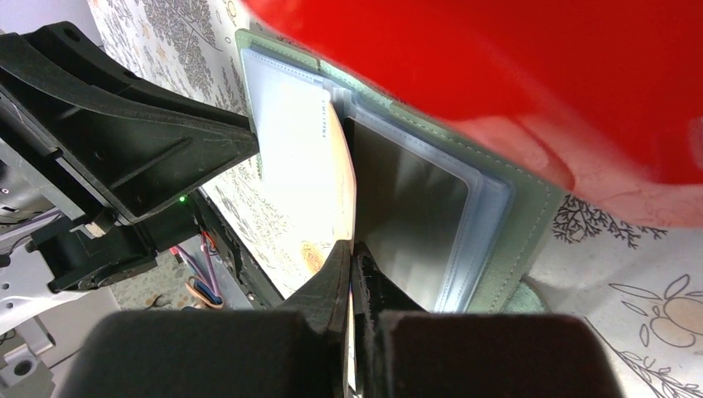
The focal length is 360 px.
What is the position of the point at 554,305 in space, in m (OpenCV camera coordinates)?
(0.062, 0.032, 0.111)

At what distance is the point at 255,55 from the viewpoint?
16.9 centimetres

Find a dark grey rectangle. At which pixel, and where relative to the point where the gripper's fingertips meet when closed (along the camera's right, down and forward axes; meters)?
(410,207), offset (0.023, -0.016, -0.008)

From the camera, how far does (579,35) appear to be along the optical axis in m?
0.072

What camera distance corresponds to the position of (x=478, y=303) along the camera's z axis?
13.6 cm

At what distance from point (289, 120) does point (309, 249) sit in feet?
0.319

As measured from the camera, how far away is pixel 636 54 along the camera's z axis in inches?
2.60

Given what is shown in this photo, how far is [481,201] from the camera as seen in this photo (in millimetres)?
114

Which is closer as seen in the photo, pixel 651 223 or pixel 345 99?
pixel 651 223

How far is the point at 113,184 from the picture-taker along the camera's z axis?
7.30 inches

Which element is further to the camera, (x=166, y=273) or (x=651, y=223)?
(x=166, y=273)

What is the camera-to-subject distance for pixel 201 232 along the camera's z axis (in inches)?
17.35

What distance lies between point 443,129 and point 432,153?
0.010 metres

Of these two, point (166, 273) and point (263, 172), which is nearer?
point (263, 172)

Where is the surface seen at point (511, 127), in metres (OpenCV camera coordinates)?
(0.040, -0.019, 0.090)

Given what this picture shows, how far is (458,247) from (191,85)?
246mm

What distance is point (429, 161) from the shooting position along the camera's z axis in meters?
0.123

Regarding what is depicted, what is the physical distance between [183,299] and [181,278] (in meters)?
0.148
